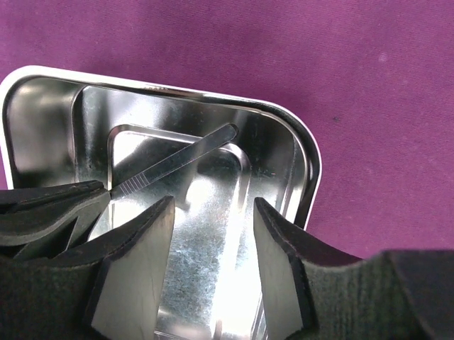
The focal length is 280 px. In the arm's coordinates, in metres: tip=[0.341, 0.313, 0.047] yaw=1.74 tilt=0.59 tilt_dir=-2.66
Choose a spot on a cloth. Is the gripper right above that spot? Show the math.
Cloth: pixel (363, 69)
Where the gripper would land: (222, 187)
Error right in the image ≈ 0.072 m
Error up in the image ≈ 0.070 m
Image right, in the arm's axes = (cos(yaw), sin(yaw)) = (cos(1.74), sin(1.74)) = (-0.168, 0.986)
Image up, in the arm's axes = (-sin(yaw), cos(yaw)) = (-0.986, -0.168)
Move = error right × image right + error up × image up = 0.072 × (-0.168, 0.986) + 0.070 × (-0.986, -0.168) = (-0.081, 0.059) m
Goal = tip + move = (0.341, 0.313) + (-0.081, 0.059) = (0.260, 0.372) m
Length of the move = √((-0.081)² + 0.059²) = 0.100 m
Lined up (within 0.02 m)? 0.100 ≥ 0.02, so no
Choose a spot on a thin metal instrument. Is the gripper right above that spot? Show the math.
Thin metal instrument: pixel (220, 137)
Where the gripper would land: (222, 187)
Error right in the image ≈ -0.001 m
Error up in the image ≈ 0.033 m
Image right, in the arm's axes = (cos(yaw), sin(yaw)) = (cos(1.74), sin(1.74)) = (-0.168, 0.986)
Image up, in the arm's axes = (-sin(yaw), cos(yaw)) = (-0.986, -0.168)
Move = error right × image right + error up × image up = -0.001 × (-0.168, 0.986) + 0.033 × (-0.986, -0.168) = (-0.032, -0.007) m
Goal = tip + move = (0.341, 0.313) + (-0.032, -0.007) = (0.309, 0.306) m
Length of the move = √((-0.032)² + (-0.007)²) = 0.033 m
Lined up (within 0.02 m)? 0.033 ≥ 0.02, so no
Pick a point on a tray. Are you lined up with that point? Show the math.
Tray: pixel (74, 127)
Where the gripper would land: (222, 187)
Error right in the image ≈ -0.096 m
Error up in the image ≈ 0.036 m
Image right, in the arm's axes = (cos(yaw), sin(yaw)) = (cos(1.74), sin(1.74)) = (-0.168, 0.986)
Image up, in the arm's axes = (-sin(yaw), cos(yaw)) = (-0.986, -0.168)
Move = error right × image right + error up × image up = -0.096 × (-0.168, 0.986) + 0.036 × (-0.986, -0.168) = (-0.019, -0.101) m
Goal = tip + move = (0.341, 0.313) + (-0.019, -0.101) = (0.322, 0.212) m
Length of the move = √((-0.019)² + (-0.101)²) = 0.103 m
Lined up (within 0.02 m)? 0.103 ≥ 0.02, so no
